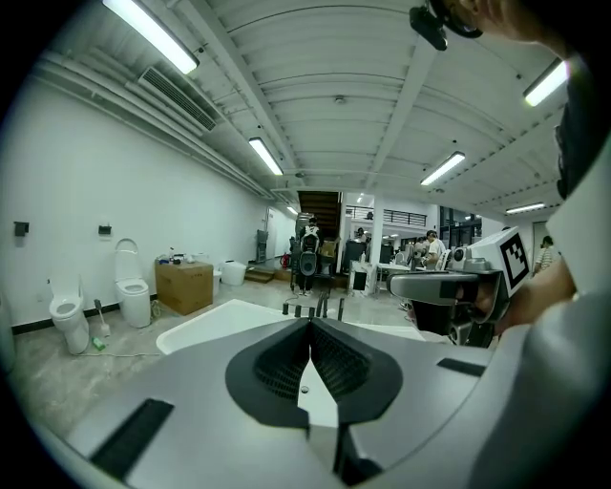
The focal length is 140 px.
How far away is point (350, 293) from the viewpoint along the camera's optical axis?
316.5cm

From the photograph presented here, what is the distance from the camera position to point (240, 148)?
2442 mm

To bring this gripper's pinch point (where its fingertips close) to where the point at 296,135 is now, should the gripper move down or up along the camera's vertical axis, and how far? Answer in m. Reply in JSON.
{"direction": "up", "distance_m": 1.924}

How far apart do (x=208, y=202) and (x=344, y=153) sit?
9.581 ft

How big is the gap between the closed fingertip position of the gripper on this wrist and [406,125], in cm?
258.3

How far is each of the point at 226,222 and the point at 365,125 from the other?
135.04 inches

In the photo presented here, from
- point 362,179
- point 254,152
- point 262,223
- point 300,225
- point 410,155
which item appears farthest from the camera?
point 262,223

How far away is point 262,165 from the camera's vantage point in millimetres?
3154

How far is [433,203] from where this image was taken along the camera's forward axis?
10.551 feet

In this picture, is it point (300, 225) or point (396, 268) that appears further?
point (300, 225)

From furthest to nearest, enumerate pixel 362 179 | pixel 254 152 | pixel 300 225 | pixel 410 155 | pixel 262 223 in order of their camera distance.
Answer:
pixel 262 223 > pixel 300 225 > pixel 362 179 > pixel 254 152 > pixel 410 155

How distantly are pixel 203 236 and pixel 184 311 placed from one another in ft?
5.37

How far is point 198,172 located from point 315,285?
145.22 inches

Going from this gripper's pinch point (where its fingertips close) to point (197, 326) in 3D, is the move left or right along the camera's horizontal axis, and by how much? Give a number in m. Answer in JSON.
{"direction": "left", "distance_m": 0.686}

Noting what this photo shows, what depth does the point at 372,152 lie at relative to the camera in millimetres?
2249

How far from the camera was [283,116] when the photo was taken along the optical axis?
164.3 centimetres

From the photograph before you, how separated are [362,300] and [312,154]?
3229mm

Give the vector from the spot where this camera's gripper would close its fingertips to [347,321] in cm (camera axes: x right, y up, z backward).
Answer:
(59.9, -110.0, -193.4)

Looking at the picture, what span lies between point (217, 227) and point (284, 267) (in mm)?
2171

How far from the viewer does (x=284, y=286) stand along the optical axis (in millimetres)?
3492

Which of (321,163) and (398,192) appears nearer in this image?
(321,163)

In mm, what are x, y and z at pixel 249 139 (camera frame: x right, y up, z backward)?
(-859, 1587, -1772)

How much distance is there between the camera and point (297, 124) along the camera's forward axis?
181.6 cm

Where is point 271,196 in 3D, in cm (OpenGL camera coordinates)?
(-115.0, 161.5, -440.1)

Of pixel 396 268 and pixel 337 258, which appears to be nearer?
pixel 396 268

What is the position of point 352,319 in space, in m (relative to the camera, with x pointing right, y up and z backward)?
(0.719, -1.162, -2.107)

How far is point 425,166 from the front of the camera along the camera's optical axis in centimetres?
220.1
